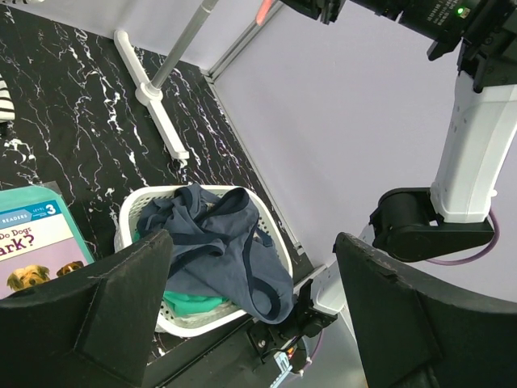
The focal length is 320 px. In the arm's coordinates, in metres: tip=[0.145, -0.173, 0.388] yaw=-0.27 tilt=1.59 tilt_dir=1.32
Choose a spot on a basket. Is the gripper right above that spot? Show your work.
Basket: pixel (195, 325)
Going straight down, the gripper lands at: (27, 375)
Error right in the image ≈ 0.173 m
Error up in the image ≈ 0.084 m
Image right, in the arm's axes = (cos(yaw), sin(yaw)) = (cos(-0.27), sin(-0.27)) = (0.964, -0.267)
Image up, in the arm's axes = (-sin(yaw), cos(yaw)) = (0.267, 0.964)
Move = error right × image right + error up × image up = 0.173 × (0.964, -0.267) + 0.084 × (0.267, 0.964) = (0.189, 0.035) m
Goal = tip + move = (0.145, -0.173) + (0.189, 0.035) = (0.334, -0.138) m
Distance to move = √(0.189² + 0.035²) = 0.192 m
Lined up (within 0.02 m)? 0.192 ≥ 0.02, so no
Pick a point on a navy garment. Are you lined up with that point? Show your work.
Navy garment: pixel (224, 258)
Going straight down, the gripper lands at: (27, 375)
Error right in the image ≈ 0.191 m
Error up in the image ≈ 0.193 m
Image right, in the arm's axes = (cos(yaw), sin(yaw)) = (cos(-0.27), sin(-0.27)) = (0.964, -0.267)
Image up, in the arm's axes = (-sin(yaw), cos(yaw)) = (0.267, 0.964)
Move = error right × image right + error up × image up = 0.191 × (0.964, -0.267) + 0.193 × (0.267, 0.964) = (0.236, 0.135) m
Goal = tip + move = (0.145, -0.173) + (0.236, 0.135) = (0.381, -0.038) m
Distance to move = √(0.236² + 0.135²) = 0.272 m
Lined up (within 0.02 m)? 0.272 ≥ 0.02, so no
